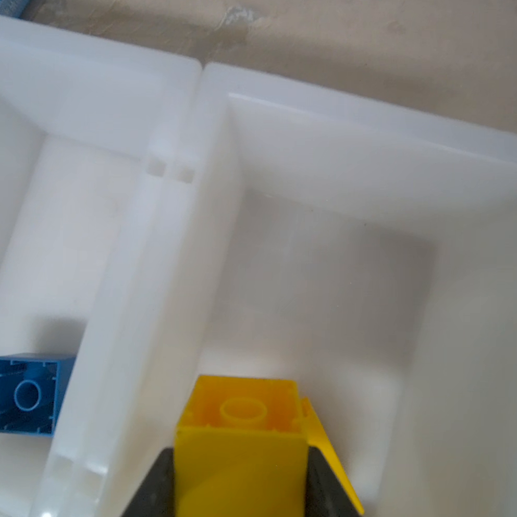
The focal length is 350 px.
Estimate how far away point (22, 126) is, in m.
0.18
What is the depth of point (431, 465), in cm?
12.3
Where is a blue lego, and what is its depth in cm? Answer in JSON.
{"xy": [33, 377], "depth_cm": 16.5}
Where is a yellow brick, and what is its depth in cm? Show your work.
Position in the image: (241, 446)
Edge pixels: (175, 479), (304, 485)
Apparent span = √((304 - 175)² + (485 - 479)²) = 129 px
Real span ≈ 3.0 cm
Distance from the camera = focal length · real span / apparent span = 350 · 3.0 / 129 = 8.1 cm
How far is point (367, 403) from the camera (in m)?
0.17
